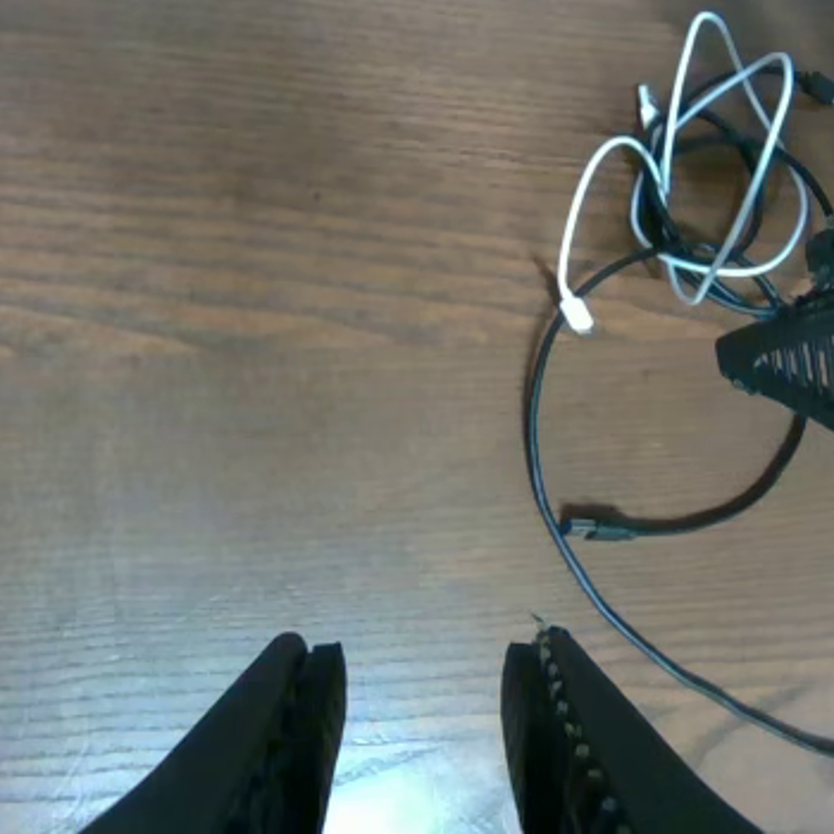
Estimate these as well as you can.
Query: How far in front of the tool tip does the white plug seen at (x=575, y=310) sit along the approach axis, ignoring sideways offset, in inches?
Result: Roughly 11.3in.
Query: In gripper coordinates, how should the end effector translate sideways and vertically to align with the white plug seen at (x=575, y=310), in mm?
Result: Right by 73mm and down by 52mm.
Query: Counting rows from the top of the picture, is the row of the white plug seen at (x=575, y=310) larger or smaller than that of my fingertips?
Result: Smaller.
